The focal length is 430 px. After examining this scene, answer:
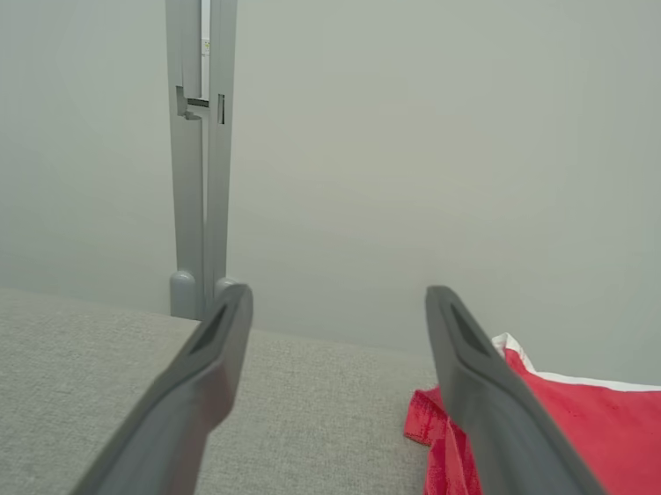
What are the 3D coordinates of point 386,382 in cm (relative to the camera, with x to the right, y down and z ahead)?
(4.3, 10.3, 33.0)

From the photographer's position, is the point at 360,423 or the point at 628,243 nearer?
the point at 360,423

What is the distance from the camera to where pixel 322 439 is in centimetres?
27.1

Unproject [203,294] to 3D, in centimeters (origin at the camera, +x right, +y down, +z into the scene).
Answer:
(-19.8, 7.5, 67.3)

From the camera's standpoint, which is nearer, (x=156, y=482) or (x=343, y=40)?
(x=156, y=482)

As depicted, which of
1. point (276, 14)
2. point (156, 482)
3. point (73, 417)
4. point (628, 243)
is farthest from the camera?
point (628, 243)

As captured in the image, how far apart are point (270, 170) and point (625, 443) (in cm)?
46.6

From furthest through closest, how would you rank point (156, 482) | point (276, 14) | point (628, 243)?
1. point (628, 243)
2. point (276, 14)
3. point (156, 482)

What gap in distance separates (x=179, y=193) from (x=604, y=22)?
21.66 inches

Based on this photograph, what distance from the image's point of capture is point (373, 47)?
0.501 m

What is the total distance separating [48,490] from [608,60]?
63.2 cm

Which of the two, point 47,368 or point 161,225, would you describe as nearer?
point 47,368

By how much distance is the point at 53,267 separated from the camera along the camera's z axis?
0.670 metres

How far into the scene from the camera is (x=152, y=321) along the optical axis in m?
0.350

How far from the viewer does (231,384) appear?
8.8cm

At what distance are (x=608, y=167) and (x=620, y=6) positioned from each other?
0.181 m

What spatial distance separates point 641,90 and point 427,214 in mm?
280

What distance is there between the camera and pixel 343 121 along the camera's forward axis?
54.1 cm

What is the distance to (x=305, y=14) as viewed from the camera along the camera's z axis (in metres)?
0.491

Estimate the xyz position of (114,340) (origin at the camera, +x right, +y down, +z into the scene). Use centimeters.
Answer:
(-16.2, 7.0, 32.0)

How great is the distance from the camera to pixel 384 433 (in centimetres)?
28.4

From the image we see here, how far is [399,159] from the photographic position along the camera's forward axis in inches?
21.91

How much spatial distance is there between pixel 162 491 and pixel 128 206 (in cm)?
61.8
